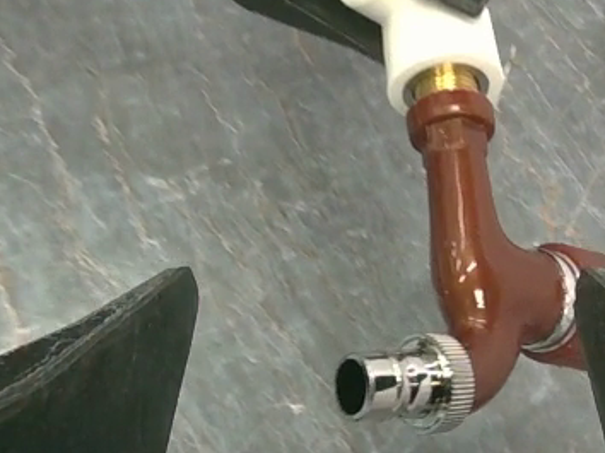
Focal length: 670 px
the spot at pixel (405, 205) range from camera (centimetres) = 36.2
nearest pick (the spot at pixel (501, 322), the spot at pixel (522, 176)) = spot at pixel (501, 322)
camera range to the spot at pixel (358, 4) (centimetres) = 21.2
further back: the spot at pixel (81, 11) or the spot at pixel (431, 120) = spot at pixel (81, 11)
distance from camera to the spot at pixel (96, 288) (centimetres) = 30.9
